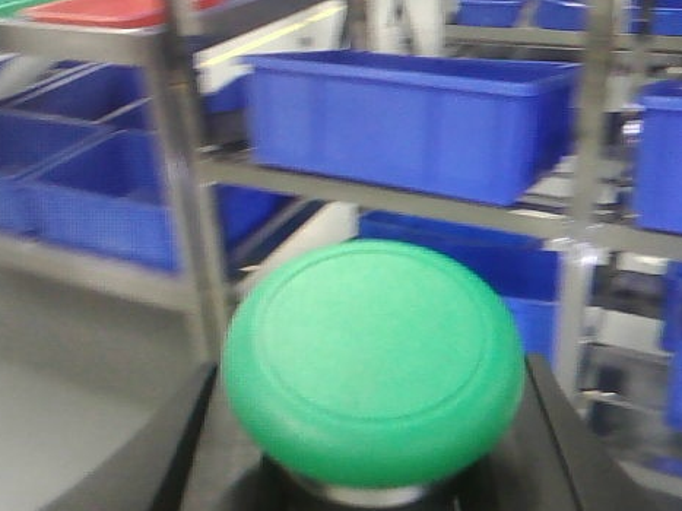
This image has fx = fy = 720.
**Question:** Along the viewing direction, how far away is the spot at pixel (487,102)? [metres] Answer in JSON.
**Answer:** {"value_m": 0.95}

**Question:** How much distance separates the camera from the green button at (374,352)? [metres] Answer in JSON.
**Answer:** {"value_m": 0.09}

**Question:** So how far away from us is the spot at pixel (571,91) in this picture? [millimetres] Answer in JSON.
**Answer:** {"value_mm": 1075}

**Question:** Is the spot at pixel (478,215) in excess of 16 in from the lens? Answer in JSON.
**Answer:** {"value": true}

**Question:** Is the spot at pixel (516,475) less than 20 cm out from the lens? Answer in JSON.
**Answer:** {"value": true}

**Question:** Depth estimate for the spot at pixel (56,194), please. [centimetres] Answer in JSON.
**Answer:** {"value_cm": 152}

